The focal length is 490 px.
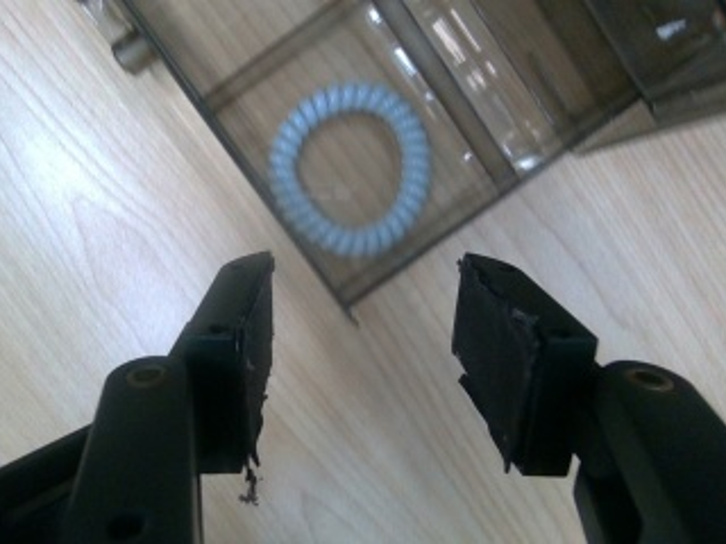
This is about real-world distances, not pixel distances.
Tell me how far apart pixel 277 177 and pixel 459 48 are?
74mm

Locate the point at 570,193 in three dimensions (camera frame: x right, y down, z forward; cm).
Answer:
(7.2, -2.7, 17.8)

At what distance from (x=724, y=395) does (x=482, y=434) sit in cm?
9.4

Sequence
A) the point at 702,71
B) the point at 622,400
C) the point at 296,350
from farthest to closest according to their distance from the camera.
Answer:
the point at 296,350
the point at 702,71
the point at 622,400

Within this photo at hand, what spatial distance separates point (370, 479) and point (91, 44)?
0.174m

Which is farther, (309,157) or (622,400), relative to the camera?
(309,157)

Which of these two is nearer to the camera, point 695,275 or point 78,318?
point 78,318

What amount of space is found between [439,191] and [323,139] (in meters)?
0.043

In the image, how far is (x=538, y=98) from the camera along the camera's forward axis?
173 mm

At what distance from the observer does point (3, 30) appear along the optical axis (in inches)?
5.66

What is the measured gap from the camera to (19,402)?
0.507ft

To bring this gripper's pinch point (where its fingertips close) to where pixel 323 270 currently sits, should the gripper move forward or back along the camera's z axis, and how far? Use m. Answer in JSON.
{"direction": "forward", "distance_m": 0.055}

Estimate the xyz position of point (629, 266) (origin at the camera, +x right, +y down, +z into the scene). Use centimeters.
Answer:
(9.4, -0.2, 18.5)

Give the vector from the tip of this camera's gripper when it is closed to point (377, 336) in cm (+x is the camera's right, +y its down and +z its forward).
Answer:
(0.7, 1.6, 6.0)

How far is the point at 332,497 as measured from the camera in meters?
0.176

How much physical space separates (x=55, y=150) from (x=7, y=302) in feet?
0.172

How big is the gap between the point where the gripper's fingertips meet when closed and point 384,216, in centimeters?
6.2

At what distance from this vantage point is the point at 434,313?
0.574ft

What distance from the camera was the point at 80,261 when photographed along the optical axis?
0.505 ft

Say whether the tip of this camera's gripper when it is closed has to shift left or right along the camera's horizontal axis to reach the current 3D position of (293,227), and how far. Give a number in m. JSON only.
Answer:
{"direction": "left", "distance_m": 0.022}

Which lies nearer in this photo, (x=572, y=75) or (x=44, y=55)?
(x=44, y=55)

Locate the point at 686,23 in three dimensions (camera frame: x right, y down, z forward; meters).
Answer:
(0.070, -0.055, 0.115)

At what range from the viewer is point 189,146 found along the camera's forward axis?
6.16 inches

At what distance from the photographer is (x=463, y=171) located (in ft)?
0.563

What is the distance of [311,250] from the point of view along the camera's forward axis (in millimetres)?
166

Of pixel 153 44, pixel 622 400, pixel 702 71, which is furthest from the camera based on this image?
pixel 153 44

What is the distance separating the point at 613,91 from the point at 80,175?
18.1 cm
